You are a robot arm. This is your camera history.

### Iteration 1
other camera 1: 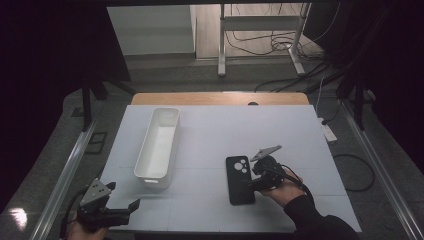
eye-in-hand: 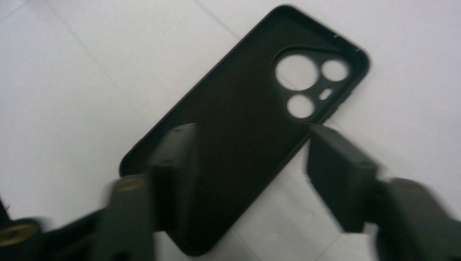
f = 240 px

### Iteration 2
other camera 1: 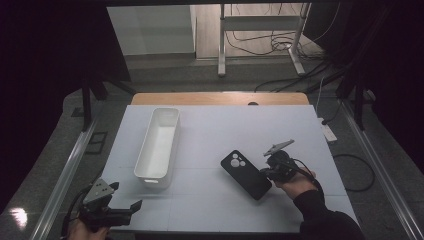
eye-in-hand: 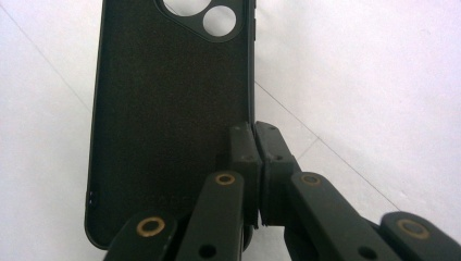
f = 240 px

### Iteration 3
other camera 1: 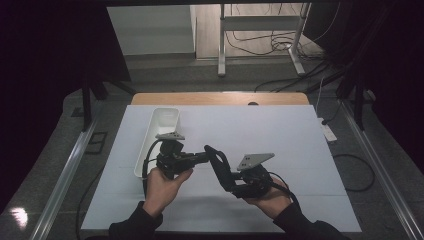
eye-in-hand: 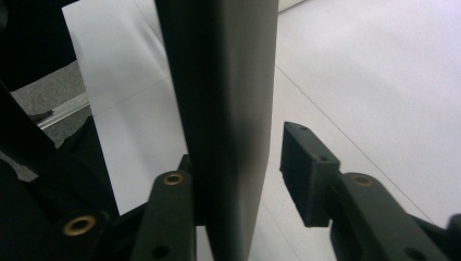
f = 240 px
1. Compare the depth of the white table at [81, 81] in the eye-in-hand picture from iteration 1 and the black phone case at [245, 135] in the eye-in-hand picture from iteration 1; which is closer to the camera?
black phone case
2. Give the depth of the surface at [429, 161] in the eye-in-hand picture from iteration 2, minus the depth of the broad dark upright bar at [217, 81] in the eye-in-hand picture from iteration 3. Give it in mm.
78
